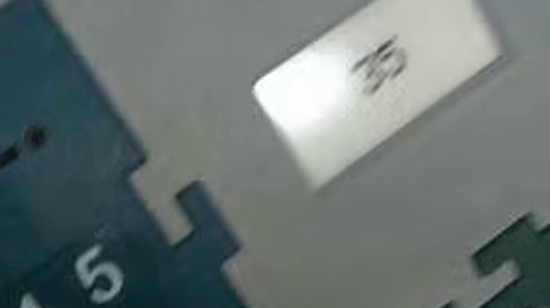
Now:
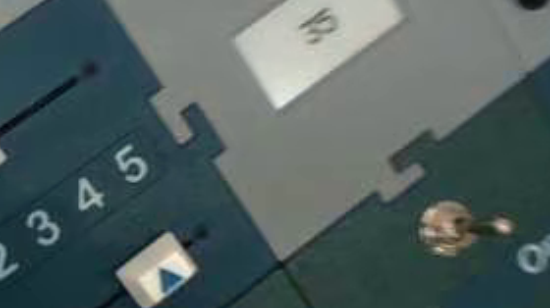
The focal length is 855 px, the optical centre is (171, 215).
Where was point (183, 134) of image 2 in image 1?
[178, 228]
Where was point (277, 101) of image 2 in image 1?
[318, 175]
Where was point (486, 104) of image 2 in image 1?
out of view
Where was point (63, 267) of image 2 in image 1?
out of view
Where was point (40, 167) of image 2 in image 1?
out of view
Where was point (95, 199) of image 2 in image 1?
out of view
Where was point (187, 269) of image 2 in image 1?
out of view
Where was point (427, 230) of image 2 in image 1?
out of view
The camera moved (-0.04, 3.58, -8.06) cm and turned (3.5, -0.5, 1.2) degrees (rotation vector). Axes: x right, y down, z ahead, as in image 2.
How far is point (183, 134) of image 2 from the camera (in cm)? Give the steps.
In image 1: (178, 228)
Lens distortion: small
Without the rotation = (178, 228) rotated by (-3.5, 0.5, -1.2) degrees = (186, 280)
Disparity in y = 280 − 134 = 146 px
Pixels from centre = 280 − 215 = 65 px
Depth = (focal length × move down − pixels from centre × move ahead) / disparity = (855 × 3.58 − 65 × (-8.06)) / 146 = (3060.9 − (-523.9)) / 146 = 3584.8 / 146 = 24.6 cm
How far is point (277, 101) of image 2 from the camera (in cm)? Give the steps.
In image 1: (318, 175)
Lens distortion: small
Without the rotation = (318, 175) rotated by (-3.5, 0.5, -1.2) degrees = (325, 224)
Disparity in y = 224 − 101 = 123 px
Pixels from centre = 224 − 215 = 9 px
Depth = (focal length × move down − pixels from centre × move ahead) / disparity = (855 × 3.58 − 9 × (-8.06)) / 123 = (3060.9 − (-72.54)) / 123 = 3133.44 / 123 = 25.5 cm
